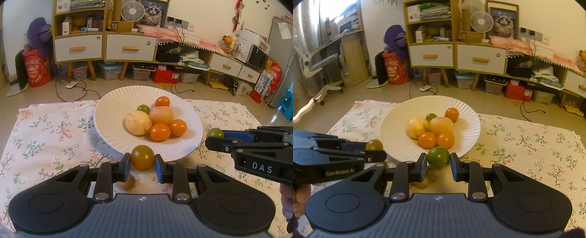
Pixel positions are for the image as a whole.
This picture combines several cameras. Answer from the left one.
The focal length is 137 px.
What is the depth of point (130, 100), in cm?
30.8
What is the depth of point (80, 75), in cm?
98.7
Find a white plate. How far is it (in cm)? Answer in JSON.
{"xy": [110, 110], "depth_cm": 26.7}
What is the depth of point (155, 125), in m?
0.25
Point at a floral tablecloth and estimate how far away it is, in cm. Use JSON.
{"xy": [46, 132], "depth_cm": 23.1}
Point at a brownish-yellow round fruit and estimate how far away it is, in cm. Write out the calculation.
Location: (142, 157)
Opposite edges: (142, 145), (142, 171)
Size in pixels = 171 - 145 = 26 px
True size: about 2.9 cm
Depth = focal length * true size / size in pixels = 137 * 2.9 / 26 = 15.3 cm
